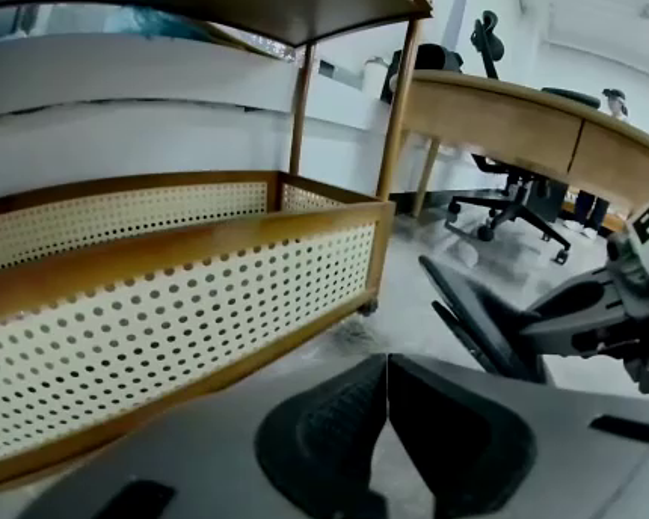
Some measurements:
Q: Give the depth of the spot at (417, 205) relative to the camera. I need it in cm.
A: ~88.9 cm
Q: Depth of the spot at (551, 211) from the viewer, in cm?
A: ~132.6 cm
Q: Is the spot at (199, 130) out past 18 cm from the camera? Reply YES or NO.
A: YES
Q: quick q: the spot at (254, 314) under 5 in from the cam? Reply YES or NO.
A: NO
